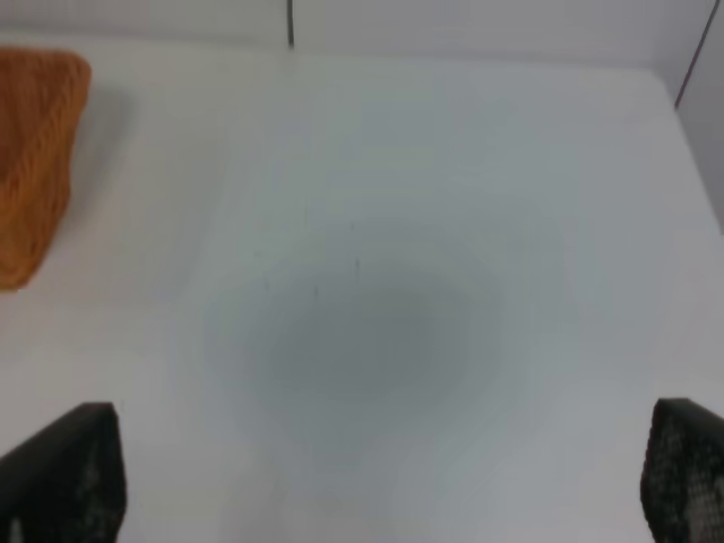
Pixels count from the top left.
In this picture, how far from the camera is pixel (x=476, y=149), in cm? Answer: about 59.1 centimetres
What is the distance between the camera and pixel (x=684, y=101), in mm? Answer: about 708 millimetres
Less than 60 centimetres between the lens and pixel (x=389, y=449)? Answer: yes
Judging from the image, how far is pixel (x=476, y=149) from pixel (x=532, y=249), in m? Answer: about 0.119 metres
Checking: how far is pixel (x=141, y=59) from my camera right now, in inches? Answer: about 26.4 inches
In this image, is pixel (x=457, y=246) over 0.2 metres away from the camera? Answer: yes
